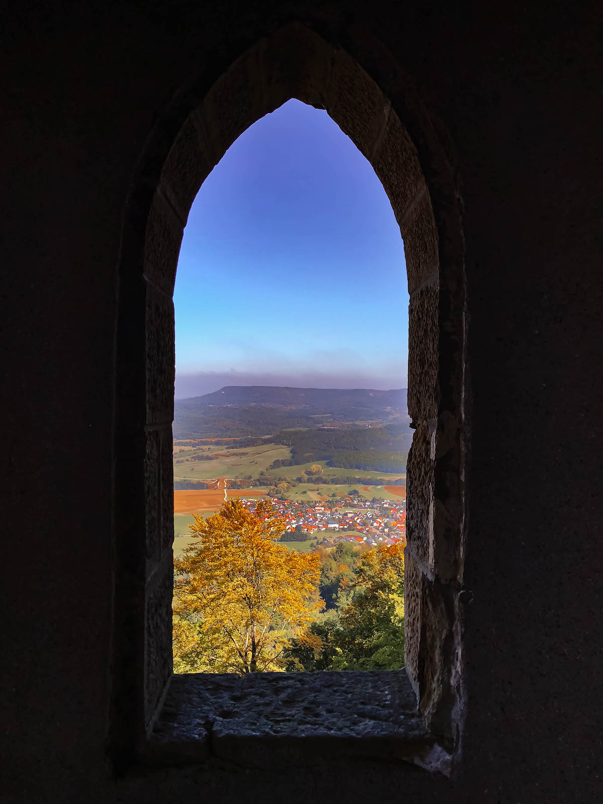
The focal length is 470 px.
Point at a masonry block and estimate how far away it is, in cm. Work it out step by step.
Position in the image: (158, 635)
Edges: (148, 723), (167, 557)
Span in pixels = sqrt((167 - 148)^2 + (723 - 557)^2) = 167 px
True span: about 39.9 cm
Distance from the camera = focal length * true span / span in pixels = 470 * 39.9 / 167 = 112.3 cm
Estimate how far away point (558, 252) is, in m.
1.027
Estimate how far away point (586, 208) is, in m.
1.025
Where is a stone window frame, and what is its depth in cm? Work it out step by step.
Position in the image: (431, 366)
Edges: (257, 743), (307, 28)
Span in pixels = sqrt((307 - 257)^2 + (743 - 28)^2) = 717 px
True span: about 159.9 cm
Distance from the camera = focal length * true span / span in pixels = 470 * 159.9 / 717 = 104.8 cm
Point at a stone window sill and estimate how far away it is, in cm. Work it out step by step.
Position in the image: (292, 720)
Edges: (157, 720), (422, 720)
Span in pixels = 422 - 157 = 265 px
True span: about 61.0 cm
Distance from the camera = focal length * true span / span in pixels = 470 * 61.0 / 265 = 108.2 cm
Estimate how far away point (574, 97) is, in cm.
103.2
